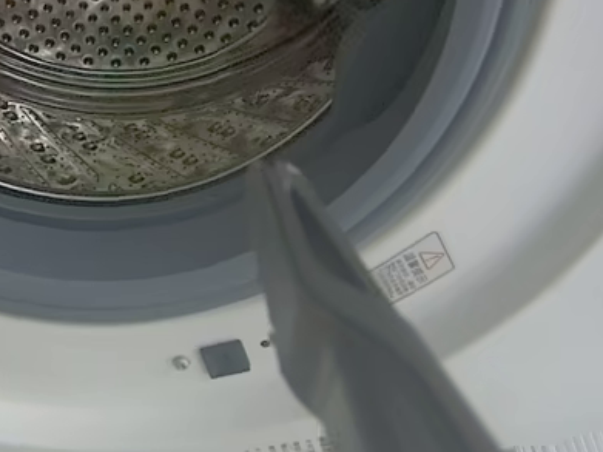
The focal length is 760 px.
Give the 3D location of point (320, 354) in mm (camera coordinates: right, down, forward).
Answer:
(1, 13, 83)

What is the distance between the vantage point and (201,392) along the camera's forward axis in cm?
42.0

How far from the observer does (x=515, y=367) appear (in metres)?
0.410

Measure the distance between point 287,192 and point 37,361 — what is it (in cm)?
33.5

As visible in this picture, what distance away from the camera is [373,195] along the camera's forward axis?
354 millimetres

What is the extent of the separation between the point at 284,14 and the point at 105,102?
0.616ft

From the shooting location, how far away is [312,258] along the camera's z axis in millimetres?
90

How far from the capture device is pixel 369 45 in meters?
0.378

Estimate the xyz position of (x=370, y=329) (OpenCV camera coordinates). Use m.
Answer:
(0.006, 0.010, 0.081)

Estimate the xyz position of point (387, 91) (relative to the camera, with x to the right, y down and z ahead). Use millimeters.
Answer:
(38, -61, 364)

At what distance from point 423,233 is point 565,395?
4.73 inches

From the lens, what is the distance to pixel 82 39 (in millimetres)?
692

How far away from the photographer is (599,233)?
0.366m

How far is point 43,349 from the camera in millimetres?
392

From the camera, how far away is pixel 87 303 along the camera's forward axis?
37.2 cm

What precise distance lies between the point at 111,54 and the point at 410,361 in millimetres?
681
